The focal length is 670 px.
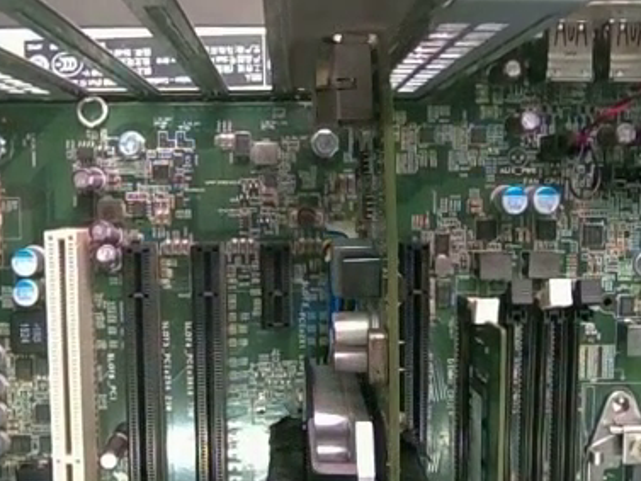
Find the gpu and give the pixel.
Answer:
(391, 306)

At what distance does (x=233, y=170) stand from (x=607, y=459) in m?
0.15

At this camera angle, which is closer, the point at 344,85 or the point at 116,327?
the point at 344,85

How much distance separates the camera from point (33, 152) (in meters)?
0.20

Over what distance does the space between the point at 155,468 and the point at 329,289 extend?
3.02 inches

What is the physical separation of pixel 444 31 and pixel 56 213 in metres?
0.13

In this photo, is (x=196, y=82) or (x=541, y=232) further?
(x=541, y=232)

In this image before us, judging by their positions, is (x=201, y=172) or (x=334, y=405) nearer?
(x=334, y=405)

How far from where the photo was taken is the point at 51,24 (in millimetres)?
112

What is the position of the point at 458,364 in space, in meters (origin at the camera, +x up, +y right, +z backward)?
(-0.038, 0.042, -0.209)

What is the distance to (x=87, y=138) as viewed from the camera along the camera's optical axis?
0.20m

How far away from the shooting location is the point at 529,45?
0.19 m

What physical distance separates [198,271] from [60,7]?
0.11m

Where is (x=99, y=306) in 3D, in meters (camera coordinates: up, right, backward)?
(-0.020, -0.067, -0.201)

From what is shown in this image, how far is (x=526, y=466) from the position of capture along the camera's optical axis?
0.691ft

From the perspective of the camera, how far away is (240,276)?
0.669ft

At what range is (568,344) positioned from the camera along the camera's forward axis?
0.21 metres

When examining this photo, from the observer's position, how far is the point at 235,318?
204 mm
